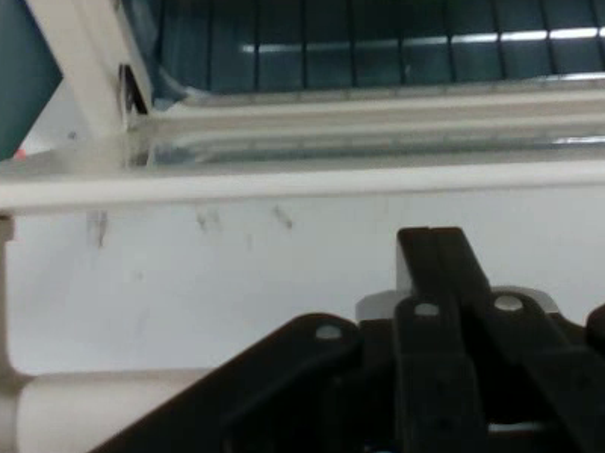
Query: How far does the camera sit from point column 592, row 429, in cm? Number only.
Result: 10.8
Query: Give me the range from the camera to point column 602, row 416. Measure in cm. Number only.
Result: 11.1
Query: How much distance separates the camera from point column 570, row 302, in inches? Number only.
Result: 15.5
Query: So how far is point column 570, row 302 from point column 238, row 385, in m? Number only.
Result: 0.292
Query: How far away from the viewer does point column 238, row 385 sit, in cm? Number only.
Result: 12.8
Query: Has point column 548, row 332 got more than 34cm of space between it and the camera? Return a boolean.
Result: false
